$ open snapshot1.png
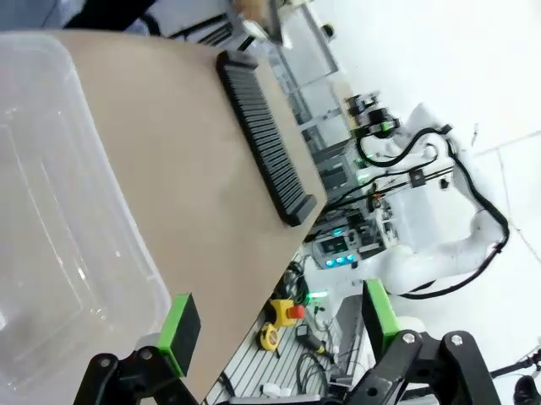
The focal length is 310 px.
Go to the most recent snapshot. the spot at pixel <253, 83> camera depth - 0.82 metres
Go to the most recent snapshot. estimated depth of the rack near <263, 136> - 0.79 metres
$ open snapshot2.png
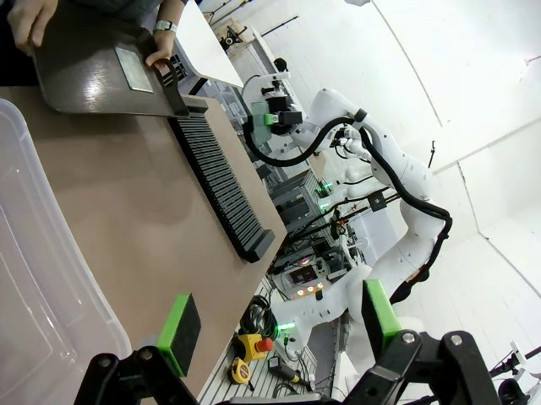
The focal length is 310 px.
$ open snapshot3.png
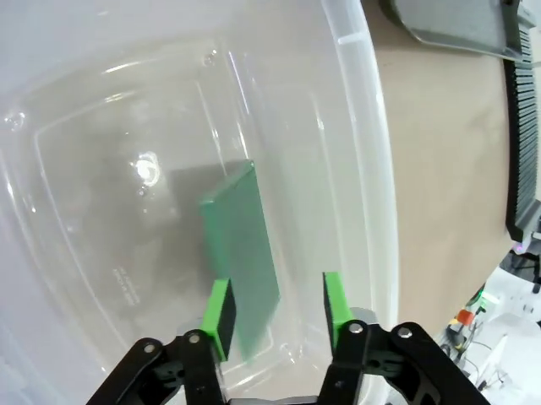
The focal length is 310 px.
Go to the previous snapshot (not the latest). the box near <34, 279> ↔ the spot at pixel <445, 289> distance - 4.14 metres
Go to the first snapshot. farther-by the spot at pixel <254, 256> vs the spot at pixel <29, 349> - 0.41 metres
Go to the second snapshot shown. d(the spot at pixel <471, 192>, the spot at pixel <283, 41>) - 3.55 metres
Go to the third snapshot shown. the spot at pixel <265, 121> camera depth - 0.21 metres
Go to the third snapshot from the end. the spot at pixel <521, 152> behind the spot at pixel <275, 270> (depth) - 2.59 metres
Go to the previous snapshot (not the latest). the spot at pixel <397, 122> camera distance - 3.93 metres
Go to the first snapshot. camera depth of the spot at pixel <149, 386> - 0.08 metres
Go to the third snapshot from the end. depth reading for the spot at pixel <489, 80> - 3.12 metres
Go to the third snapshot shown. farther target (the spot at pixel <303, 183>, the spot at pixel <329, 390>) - the spot at pixel <303, 183>
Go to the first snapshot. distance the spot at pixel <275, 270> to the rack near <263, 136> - 0.35 metres
